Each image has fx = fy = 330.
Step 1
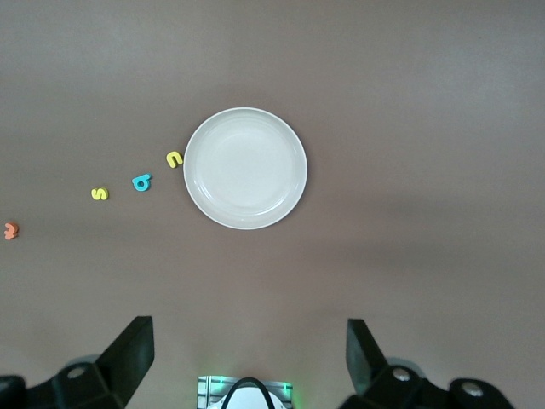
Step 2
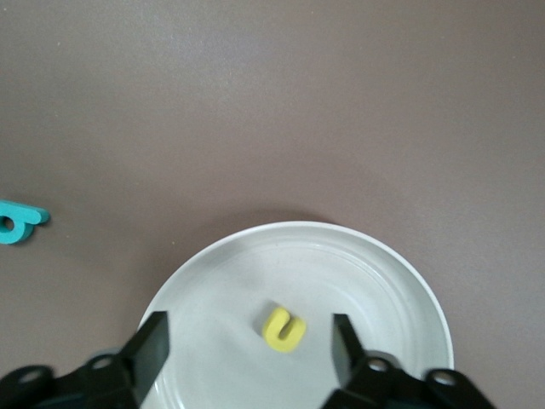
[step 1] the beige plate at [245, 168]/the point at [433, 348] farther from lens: point at [433, 348]
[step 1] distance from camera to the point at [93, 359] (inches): 26
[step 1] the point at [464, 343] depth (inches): 26
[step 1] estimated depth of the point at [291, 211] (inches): 23
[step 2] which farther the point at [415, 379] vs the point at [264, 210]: point at [264, 210]
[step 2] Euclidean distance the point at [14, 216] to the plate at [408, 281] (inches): 10
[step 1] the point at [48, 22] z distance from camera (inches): 19
